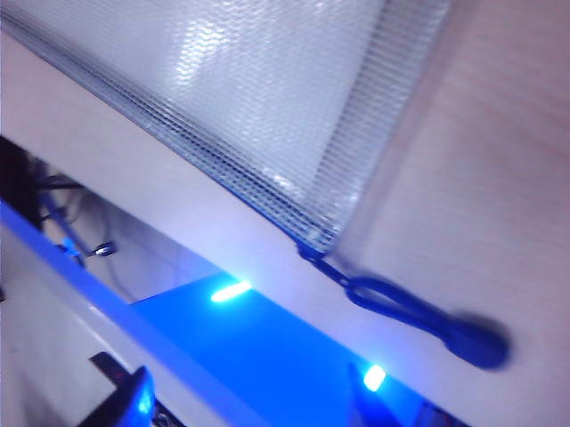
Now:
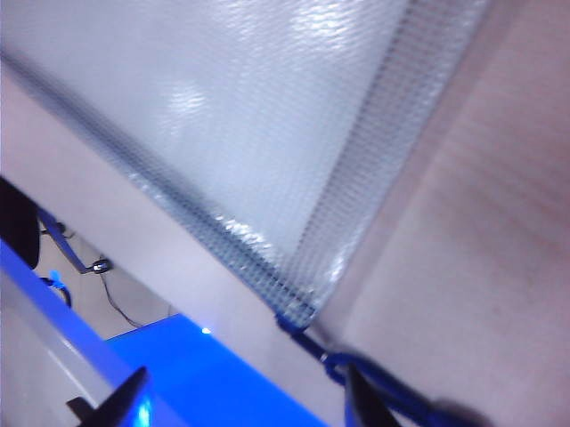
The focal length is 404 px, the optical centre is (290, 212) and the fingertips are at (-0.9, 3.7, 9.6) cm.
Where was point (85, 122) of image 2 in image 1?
[93, 76]
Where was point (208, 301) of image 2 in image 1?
[230, 241]
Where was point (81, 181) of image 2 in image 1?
[93, 136]
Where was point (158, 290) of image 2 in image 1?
[179, 239]
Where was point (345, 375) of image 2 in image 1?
[365, 297]
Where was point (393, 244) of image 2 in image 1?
[407, 166]
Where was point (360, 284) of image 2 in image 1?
[376, 210]
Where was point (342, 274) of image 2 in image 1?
[359, 199]
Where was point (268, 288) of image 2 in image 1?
[288, 219]
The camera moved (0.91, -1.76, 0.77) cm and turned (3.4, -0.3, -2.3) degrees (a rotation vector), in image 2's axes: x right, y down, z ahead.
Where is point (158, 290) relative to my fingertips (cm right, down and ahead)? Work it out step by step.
Same point in image 1: (179, 239)
Lens distortion: small
With the camera's turn undone = (179, 239) rotated by (-3.4, 0.3, 2.3) degrees = (179, 259)
Shift in y = 259 - 290 = -31 px
Pixels from centre = 259 - 212 = 47 px
Depth = (focal length × move down - pixels from centre × move ahead) / shift = (404 × (-1.76) - 47 × 0.77) / (-31) = (-711.04 - 36.19) / (-31) = -747.23 / (-31) = 24.1 cm
Right of the camera = (x - centre x) × depth / focal length = (158 - 290) × 24.1 / 404 = -7.9 cm
Down from the camera = (y - centre y) × depth / focal length = (290 - 212) × 24.1 / 404 = 4.7 cm
Offset = (right, down, depth) - fingertips = (-7.9, 4.7, 24.1) - (-0.9, 3.7, 9.6) = (-7.0, 1.0, 14.5) cm
Would closing now pinch that exact spot? no
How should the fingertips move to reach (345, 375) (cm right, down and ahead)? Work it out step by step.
Same point in image 1: (365, 297)
Lens distortion: small
With the camera's turn undone = (365, 297) rotated by (-3.4, 0.3, 2.3) degrees = (364, 326)
Shift in y = 326 - 375 = -49 px
Pixels from centre = 326 - 212 = 114 px
Depth = (focal length × move down - pixels from centre × move ahead) / shift = (404 × (-1.76) - 114 × 0.77) / (-49) = (-711.04 - 87.78) / (-49) = -798.82 / (-49) = 16.3 cm
Right of the camera = (x - centre x) × depth / focal length = (345 - 290) × 16.3 / 404 = 2.2 cm
Down from the camera = (y - centre y) × depth / focal length = (375 - 212) × 16.3 / 404 = 6.6 cm
Offset = (right, down, depth) - fingertips = (2.2, 6.6, 16.3) - (-0.9, 3.7, 9.6) = (3.1, 2.9, 6.7) cm
Would closing now pinch that exact spot? no
